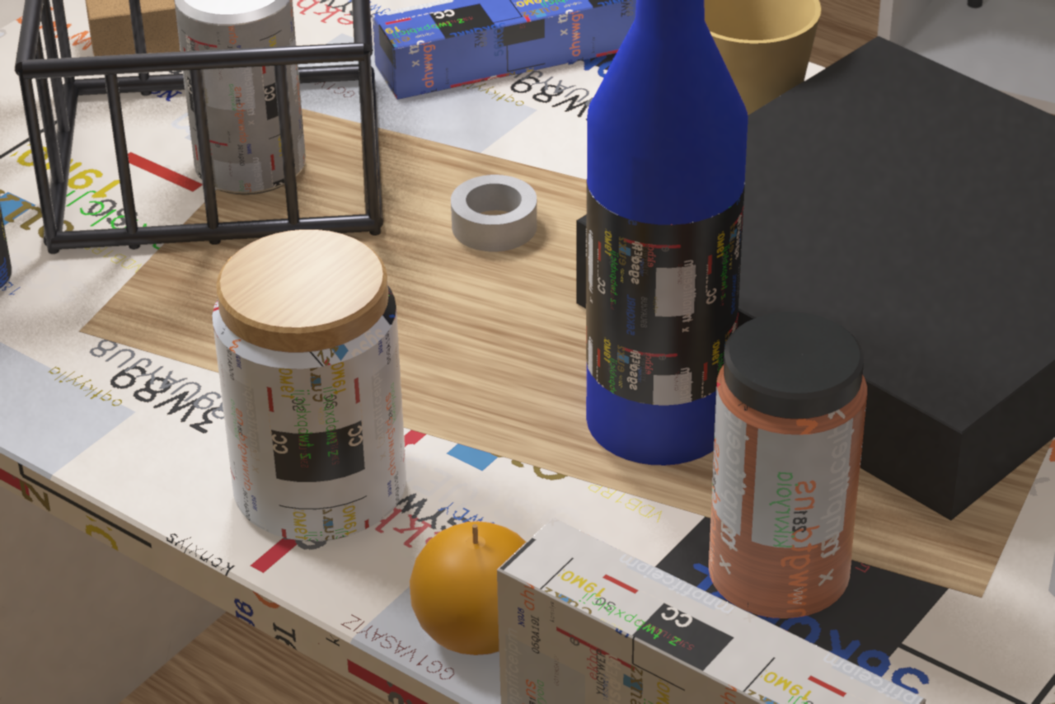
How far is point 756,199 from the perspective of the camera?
4.345ft

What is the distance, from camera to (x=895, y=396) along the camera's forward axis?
119.3 cm

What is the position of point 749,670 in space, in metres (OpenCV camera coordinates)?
(0.092, 0.131, 1.011)

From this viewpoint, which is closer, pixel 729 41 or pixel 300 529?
pixel 300 529

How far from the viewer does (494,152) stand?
1.467 m

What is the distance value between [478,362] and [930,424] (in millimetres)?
256

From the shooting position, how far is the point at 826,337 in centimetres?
109.9

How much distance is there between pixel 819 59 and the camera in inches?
107.58

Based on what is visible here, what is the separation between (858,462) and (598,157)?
18.7 cm

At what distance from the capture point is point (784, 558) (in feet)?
3.687

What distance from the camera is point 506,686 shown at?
3.619 feet

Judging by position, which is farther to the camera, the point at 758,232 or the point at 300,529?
the point at 758,232

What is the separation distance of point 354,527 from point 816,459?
241 mm

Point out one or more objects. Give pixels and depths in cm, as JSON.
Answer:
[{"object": "can", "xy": [242, 91], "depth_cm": 138.6}, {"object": "jar", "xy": [786, 464], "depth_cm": 108.8}]

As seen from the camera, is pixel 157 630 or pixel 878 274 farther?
pixel 157 630

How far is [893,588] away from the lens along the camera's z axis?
1171mm

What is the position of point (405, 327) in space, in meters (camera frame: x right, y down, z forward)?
(-0.067, -0.013, 1.334)

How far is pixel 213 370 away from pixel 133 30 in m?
0.286
